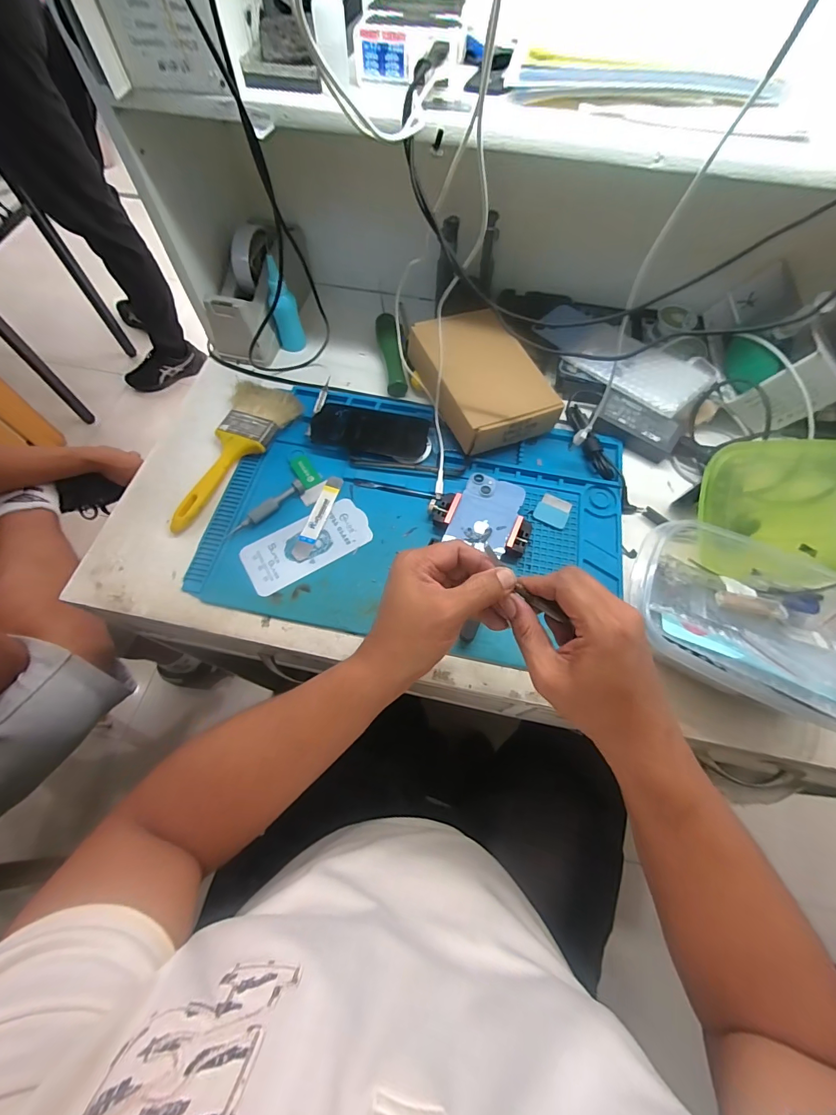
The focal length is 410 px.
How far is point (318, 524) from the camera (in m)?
0.494
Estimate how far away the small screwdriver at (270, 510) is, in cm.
49.4
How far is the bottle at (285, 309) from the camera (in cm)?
58.5
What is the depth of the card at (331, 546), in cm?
48.2
